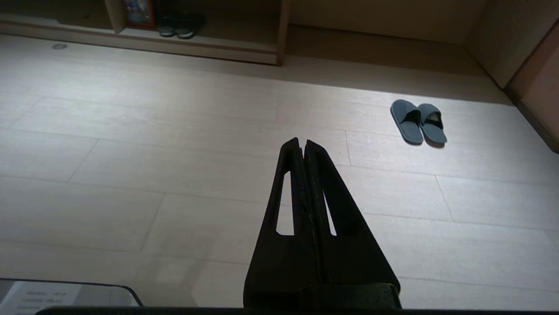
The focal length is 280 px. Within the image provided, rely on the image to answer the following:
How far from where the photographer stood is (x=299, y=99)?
4.150 feet

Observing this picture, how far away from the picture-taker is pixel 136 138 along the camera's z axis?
3.299ft

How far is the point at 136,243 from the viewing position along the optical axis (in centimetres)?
74.4

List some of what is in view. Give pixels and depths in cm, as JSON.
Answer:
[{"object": "slippers", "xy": [416, 120], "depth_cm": 119.9}]

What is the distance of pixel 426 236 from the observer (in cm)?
84.5

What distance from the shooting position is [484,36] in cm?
163.0

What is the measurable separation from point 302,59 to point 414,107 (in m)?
0.64

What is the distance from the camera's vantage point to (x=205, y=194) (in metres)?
0.87

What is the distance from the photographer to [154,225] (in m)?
0.78

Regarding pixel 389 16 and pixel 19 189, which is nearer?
pixel 19 189

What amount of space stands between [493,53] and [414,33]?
455 mm

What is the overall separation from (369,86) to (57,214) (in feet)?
4.34

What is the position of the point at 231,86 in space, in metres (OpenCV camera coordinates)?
(-0.224, -0.317, 1.283)

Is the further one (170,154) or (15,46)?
(15,46)

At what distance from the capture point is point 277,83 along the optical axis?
1336mm

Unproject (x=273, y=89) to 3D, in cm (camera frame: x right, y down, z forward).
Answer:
(-3.6, -30.5, 129.9)

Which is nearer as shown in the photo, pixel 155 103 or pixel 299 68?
pixel 155 103

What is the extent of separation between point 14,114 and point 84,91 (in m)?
0.24
